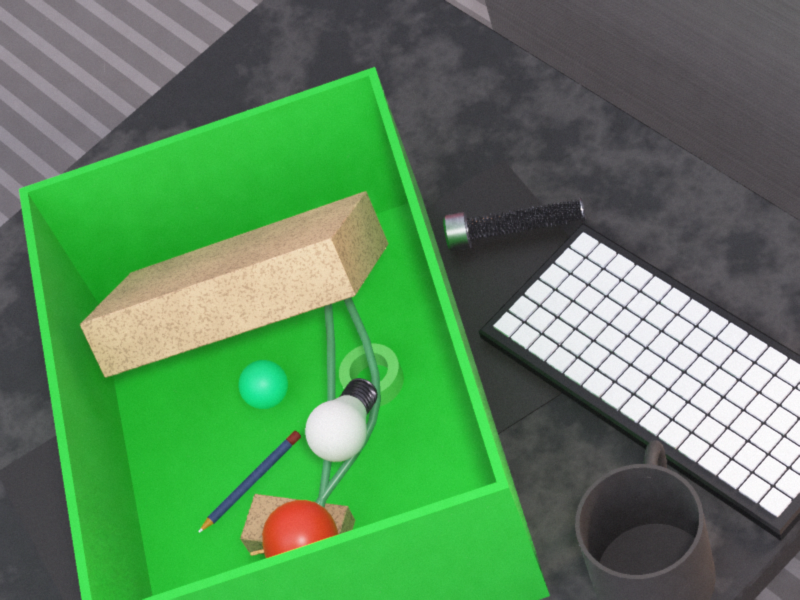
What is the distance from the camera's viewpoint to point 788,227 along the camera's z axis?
1549mm

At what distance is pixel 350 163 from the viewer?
1590 millimetres

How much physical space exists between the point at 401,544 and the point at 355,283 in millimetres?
212

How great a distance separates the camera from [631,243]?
1.575 metres

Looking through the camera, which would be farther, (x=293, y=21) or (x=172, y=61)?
(x=172, y=61)

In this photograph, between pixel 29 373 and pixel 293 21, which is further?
pixel 293 21

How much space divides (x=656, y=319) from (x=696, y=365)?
0.054 metres

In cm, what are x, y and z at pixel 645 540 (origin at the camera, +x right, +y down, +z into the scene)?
(18.2, 17.8, 142.0)

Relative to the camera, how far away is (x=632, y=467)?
1357mm

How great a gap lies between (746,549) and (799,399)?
12.3 cm

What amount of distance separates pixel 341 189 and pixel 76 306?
0.790ft

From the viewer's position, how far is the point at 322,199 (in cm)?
161.7

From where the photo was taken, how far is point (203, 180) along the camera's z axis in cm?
156.4

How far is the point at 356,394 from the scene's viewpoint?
1447mm

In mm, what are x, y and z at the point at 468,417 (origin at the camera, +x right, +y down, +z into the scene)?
(54, 93, 1515)

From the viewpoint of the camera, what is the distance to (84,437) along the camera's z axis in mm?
1441

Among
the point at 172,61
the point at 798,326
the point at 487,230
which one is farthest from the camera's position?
the point at 172,61
